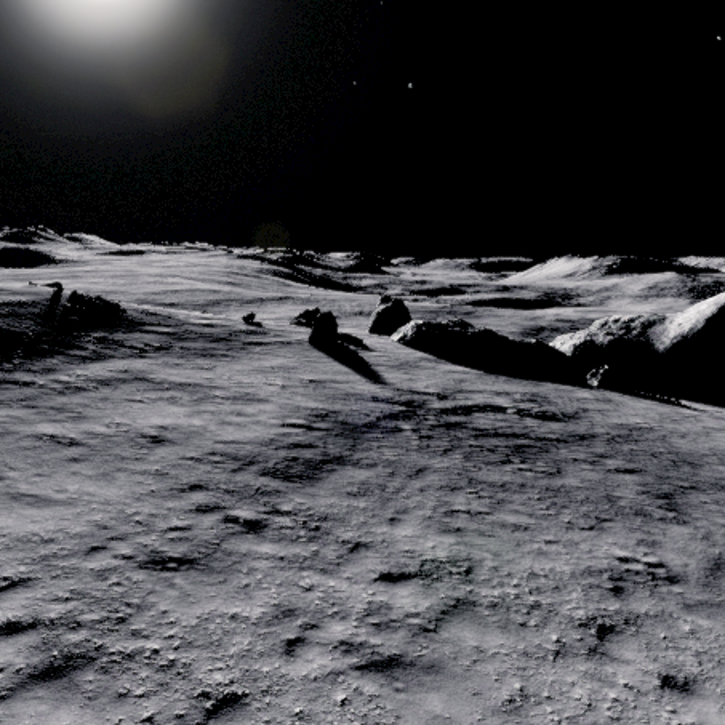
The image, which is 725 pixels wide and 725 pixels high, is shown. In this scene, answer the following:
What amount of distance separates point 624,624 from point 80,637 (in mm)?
8228

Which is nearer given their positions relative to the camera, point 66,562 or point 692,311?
point 66,562

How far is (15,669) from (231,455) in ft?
24.0

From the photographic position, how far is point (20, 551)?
28.8 ft

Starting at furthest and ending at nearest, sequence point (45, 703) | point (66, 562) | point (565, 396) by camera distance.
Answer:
point (565, 396), point (66, 562), point (45, 703)

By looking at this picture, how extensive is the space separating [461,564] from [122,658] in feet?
19.3

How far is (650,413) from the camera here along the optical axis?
21.4m

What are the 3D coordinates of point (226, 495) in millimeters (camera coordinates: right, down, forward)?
(-3097, 2947, 11526)

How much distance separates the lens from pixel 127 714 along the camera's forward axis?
242 inches

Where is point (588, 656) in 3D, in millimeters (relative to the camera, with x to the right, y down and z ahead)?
(3178, 4193, 8146)

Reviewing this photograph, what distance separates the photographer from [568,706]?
7.22m

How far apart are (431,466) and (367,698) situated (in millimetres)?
7709

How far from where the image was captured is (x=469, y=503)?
1247cm

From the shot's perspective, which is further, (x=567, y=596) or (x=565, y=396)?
(x=565, y=396)

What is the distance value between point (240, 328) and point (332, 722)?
81.8ft

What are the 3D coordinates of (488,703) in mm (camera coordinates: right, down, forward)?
(1539, 4272, 7088)

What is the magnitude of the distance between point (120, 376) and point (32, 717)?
1466 cm

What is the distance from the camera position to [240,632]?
25.1 feet

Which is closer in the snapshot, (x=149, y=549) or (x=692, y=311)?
(x=149, y=549)

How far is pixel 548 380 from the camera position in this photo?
2824cm

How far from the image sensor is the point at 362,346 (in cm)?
2905

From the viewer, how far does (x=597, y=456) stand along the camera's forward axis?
16.1 m

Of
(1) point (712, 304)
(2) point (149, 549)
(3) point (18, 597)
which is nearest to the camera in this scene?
(3) point (18, 597)
